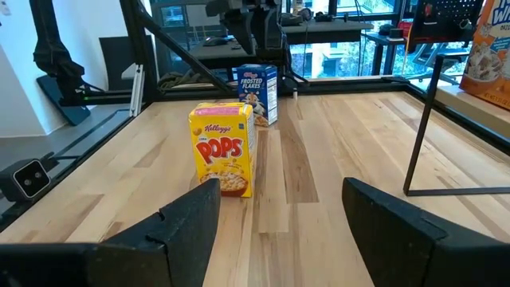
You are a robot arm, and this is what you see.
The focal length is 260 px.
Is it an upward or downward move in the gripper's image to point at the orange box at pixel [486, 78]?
up
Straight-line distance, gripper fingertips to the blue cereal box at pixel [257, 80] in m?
0.444
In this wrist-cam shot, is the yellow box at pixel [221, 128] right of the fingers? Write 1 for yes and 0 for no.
0
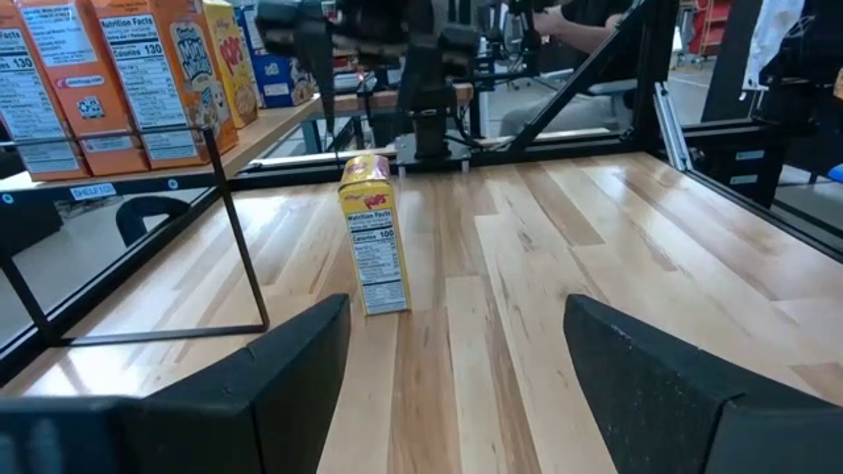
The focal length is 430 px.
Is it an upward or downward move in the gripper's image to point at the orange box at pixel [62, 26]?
up
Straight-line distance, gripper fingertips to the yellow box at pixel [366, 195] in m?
0.235
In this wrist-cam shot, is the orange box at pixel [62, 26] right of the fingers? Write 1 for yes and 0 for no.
0
